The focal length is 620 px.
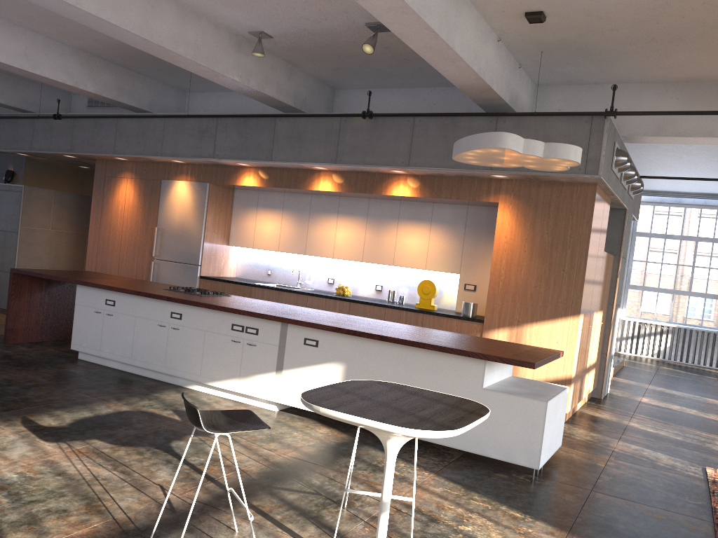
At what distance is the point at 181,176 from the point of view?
953 centimetres

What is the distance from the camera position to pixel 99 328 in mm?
7235

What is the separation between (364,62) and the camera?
7.56 meters

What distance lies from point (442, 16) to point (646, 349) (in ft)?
39.2

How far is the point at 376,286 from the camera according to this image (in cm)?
886

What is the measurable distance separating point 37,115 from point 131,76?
216 centimetres

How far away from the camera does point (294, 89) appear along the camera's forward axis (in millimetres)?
8134

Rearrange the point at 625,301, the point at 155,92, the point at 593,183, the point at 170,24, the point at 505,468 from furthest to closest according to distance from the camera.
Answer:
1. the point at 625,301
2. the point at 155,92
3. the point at 593,183
4. the point at 170,24
5. the point at 505,468

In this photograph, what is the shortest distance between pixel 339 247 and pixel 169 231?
277 cm

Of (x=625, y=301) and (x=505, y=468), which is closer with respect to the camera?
(x=505, y=468)

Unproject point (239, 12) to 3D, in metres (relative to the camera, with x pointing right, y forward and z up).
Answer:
(-1.51, 6.39, 2.78)

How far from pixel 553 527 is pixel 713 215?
41.6 feet

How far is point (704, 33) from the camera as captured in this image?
18.3 feet

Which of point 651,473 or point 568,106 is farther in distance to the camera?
point 568,106

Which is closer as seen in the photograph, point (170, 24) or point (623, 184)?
point (170, 24)

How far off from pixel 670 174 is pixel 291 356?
31.7 ft

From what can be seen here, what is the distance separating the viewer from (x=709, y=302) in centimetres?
1450

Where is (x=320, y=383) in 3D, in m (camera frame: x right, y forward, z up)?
(-0.61, 5.85, -0.95)

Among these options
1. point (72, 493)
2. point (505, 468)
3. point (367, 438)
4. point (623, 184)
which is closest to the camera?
point (72, 493)

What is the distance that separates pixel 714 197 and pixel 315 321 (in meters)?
11.9

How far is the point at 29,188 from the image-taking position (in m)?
10.6

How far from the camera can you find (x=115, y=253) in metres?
10.2

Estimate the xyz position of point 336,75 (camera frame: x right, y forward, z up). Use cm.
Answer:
(-65, 824, 275)
